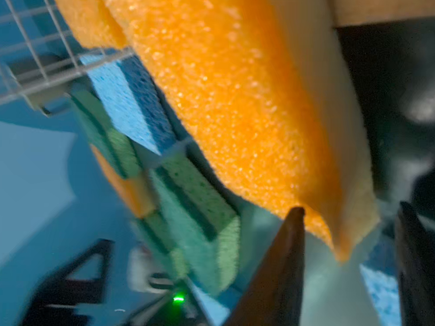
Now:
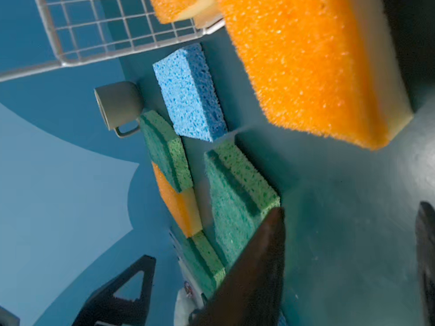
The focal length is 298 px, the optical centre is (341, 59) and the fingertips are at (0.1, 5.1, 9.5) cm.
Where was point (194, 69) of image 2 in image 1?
[131, 79]
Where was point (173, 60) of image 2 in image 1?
[104, 64]
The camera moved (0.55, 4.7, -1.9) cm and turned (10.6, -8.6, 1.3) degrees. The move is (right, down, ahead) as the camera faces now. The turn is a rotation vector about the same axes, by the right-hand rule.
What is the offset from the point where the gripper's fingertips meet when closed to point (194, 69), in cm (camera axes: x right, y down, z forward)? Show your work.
Same point in image 1: (131, 79)
Lens distortion: small
With the camera's turn undone = (131, 79) rotated by (-10.6, 8.6, -1.3) degrees = (188, 136)
Disparity in y = 136 − 69 = 67 px
Pixels from centre = 136 − 59 = 77 px
Depth = (focal length × move down − pixels from centre × move ahead) / disparity = (298 × 4.7 − 77 × (-1.9)) / 67 = (1400.6 − (-146.3)) / 67 = 1546.9 / 67 = 23.1 cm
Right of the camera = (x − centre x) × depth / focal length = (194 − 341) × 23.1 / 298 = -11.4 cm
Down from the camera = (y − centre y) × depth / focal length = (69 − 59) × 23.1 / 298 = 0.8 cm
Offset = (right, down, depth) − fingertips = (-11.4, 0.8, 23.1) − (0.1, 5.1, 9.5) = (-11.5, -4.3, 13.6) cm
Is that point where the fingertips would close? no
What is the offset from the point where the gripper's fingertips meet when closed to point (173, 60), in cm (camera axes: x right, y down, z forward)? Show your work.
Same point in image 1: (104, 64)
Lens distortion: small
With the camera's turn undone = (104, 64) rotated by (-10.6, 8.6, -1.3) degrees = (167, 121)
Disparity in y = 121 − 60 = 61 px
Pixels from centre = 121 − 59 = 62 px
Depth = (focal length × move down − pixels from centre × move ahead) / disparity = (298 × 4.7 − 62 × (-1.9)) / 61 = (1400.6 − (-117.8)) / 61 = 1518.4 / 61 = 24.9 cm
Right of the camera = (x − centre x) × depth / focal length = (173 − 341) × 24.9 / 298 = -14.0 cm
Down from the camera = (y − centre y) × depth / focal length = (60 − 59) × 24.9 / 298 = 0.1 cm
Offset = (right, down, depth) − fingertips = (-14.0, 0.1, 24.9) − (0.1, 5.1, 9.5) = (-14.1, -5.0, 15.4) cm
Is that point where the fingertips would close? no
